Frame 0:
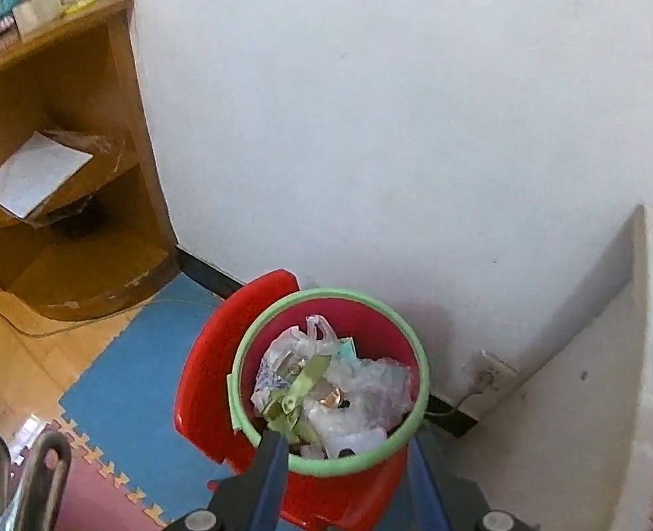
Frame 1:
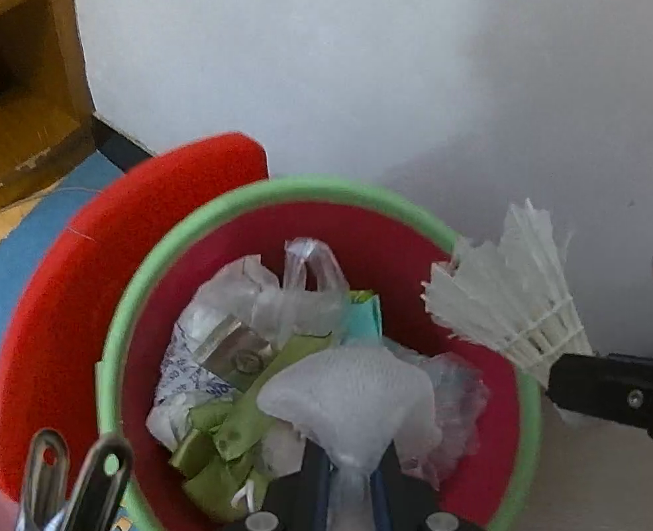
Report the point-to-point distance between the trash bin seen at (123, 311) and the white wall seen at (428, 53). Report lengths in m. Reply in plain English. The direct distance between the trash bin seen at (123, 311) and the white wall seen at (428, 53) works out to 0.285 meters.
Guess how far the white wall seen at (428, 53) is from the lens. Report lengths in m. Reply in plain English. As far as I can tell, the white wall seen at (428, 53) is 0.289 meters from the camera.
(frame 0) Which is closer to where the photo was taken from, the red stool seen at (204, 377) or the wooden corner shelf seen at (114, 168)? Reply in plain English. Between the red stool seen at (204, 377) and the wooden corner shelf seen at (114, 168), the one that comes first in depth is the red stool.
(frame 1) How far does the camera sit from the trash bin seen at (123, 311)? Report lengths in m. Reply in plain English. The estimated depth of the trash bin seen at (123, 311) from the camera is 0.200 meters.
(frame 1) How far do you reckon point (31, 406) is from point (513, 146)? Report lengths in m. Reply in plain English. The distance separating point (31, 406) and point (513, 146) is roughly 0.382 meters.
